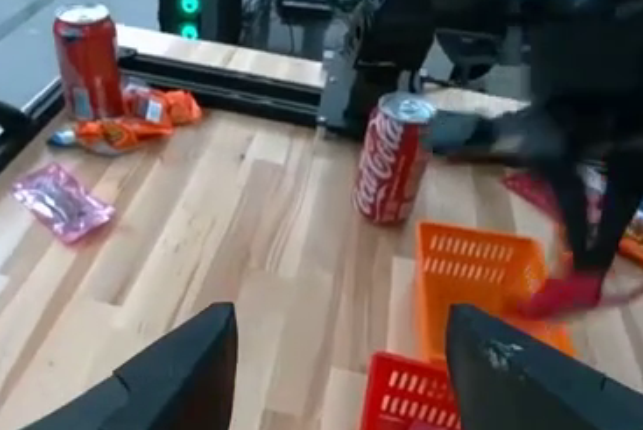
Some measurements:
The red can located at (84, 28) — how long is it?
The estimated length of the red can located at (84, 28) is 119 mm.

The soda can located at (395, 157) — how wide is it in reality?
The soda can located at (395, 157) has a width of 62 mm.

